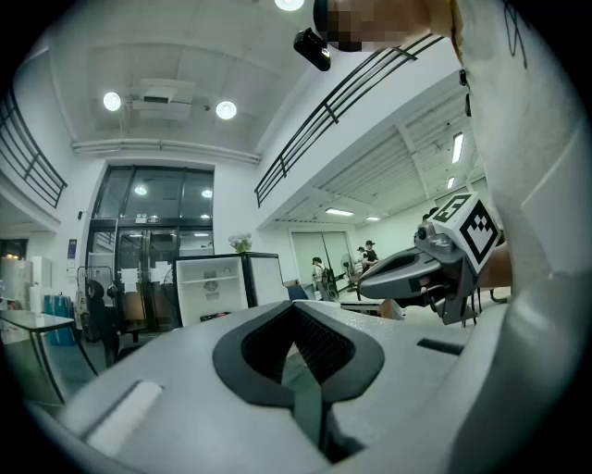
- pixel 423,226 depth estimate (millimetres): 168
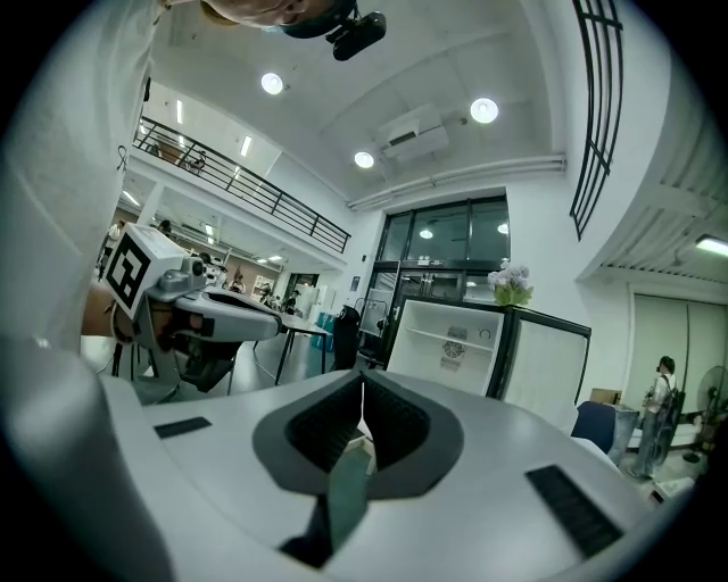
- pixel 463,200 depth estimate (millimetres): 3748
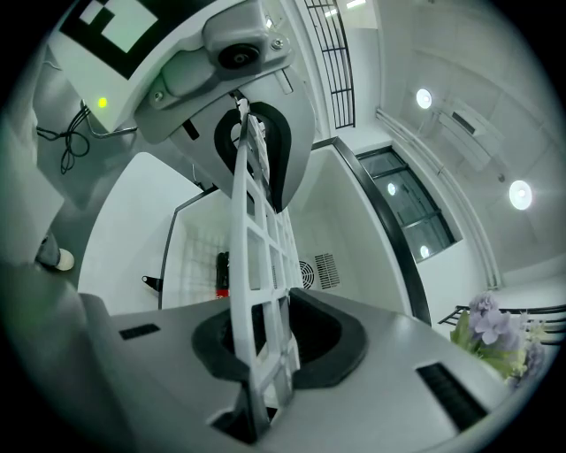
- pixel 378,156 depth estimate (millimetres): 3377
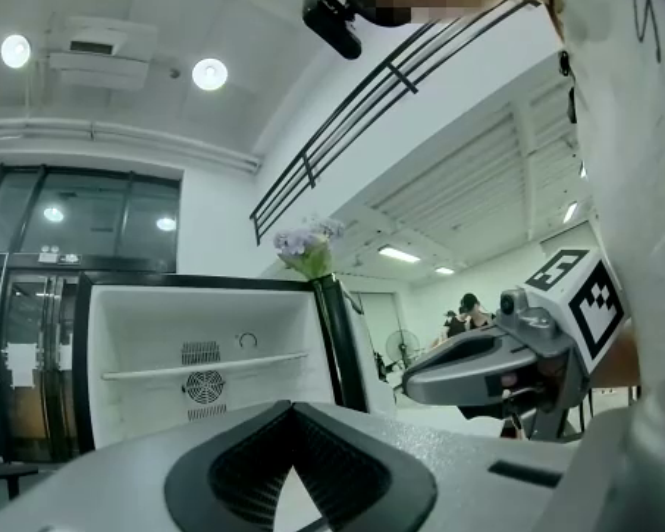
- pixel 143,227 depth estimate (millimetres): 2742
